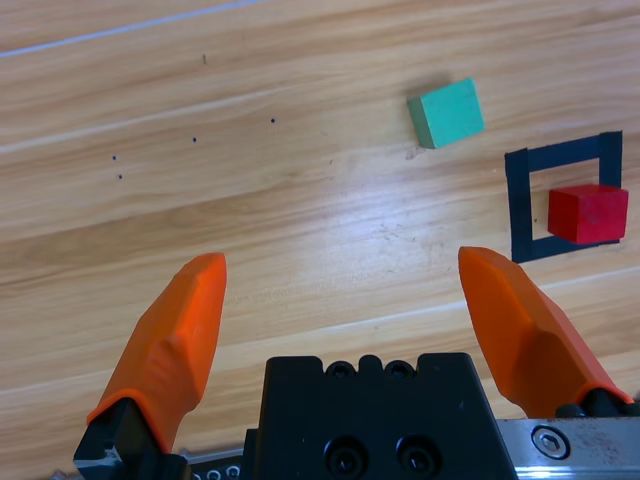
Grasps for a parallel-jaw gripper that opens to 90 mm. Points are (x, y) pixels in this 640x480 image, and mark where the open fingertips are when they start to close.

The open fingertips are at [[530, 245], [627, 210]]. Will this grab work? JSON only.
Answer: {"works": true}

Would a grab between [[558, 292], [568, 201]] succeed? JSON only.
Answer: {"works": false, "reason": "finger_hits_object"}

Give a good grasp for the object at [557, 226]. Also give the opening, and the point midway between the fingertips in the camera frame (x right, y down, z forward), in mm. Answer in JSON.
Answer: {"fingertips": [[573, 256], [582, 160]], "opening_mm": 85, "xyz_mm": [225, -29, 339]}

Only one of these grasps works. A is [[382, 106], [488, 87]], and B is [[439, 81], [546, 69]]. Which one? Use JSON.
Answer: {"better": "A", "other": "finger_hits_object"}

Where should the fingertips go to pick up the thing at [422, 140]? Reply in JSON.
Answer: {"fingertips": [[427, 162], [429, 74]]}

